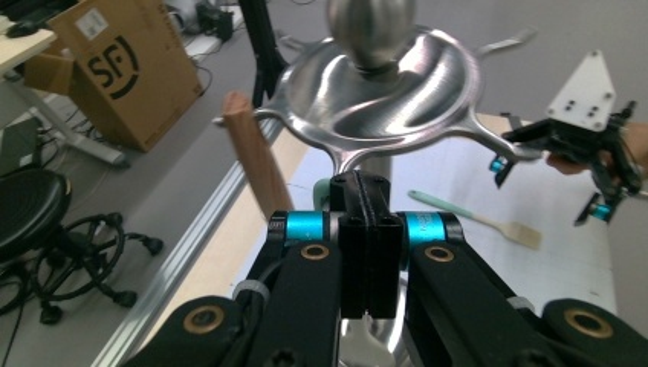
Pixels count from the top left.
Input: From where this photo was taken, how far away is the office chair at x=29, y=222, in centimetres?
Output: 89.8
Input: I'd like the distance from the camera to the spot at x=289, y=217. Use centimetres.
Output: 9.3
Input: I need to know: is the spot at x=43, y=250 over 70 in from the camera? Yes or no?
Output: no
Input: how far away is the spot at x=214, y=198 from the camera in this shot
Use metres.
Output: 1.386
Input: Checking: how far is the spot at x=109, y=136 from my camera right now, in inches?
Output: 65.4
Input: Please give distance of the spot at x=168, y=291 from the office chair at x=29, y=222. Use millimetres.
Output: 463
